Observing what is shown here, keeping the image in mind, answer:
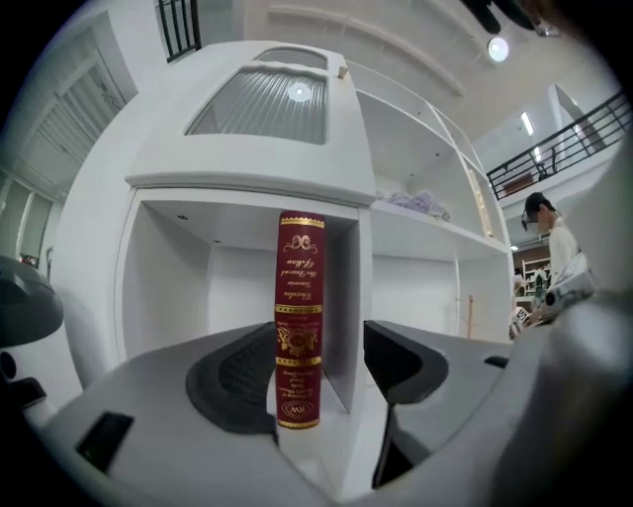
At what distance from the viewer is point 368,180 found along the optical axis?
0.156 meters

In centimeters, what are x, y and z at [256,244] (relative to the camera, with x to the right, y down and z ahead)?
(-12.7, -1.7, 29.7)

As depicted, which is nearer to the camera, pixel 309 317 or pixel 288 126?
pixel 309 317

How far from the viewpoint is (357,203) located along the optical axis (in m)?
0.163

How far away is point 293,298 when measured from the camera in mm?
122

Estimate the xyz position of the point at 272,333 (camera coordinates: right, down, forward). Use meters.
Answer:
(-0.028, 0.049, 0.082)

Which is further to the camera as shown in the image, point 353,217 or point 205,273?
point 205,273

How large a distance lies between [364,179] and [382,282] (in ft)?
1.189

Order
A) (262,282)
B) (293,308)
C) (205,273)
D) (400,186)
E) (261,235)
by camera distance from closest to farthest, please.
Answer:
(293,308) → (261,235) → (205,273) → (262,282) → (400,186)

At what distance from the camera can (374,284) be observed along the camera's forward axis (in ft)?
1.401

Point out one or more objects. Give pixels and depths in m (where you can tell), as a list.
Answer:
- book (301, 316): 0.120 m
- person (562, 245)

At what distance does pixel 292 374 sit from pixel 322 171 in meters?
0.195

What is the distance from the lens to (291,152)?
137 mm

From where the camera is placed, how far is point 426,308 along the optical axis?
0.472 meters

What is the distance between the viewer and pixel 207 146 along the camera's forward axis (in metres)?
0.116

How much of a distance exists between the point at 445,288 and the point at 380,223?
592 millimetres

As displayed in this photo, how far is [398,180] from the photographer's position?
0.517 meters

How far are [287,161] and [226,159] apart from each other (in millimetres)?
61
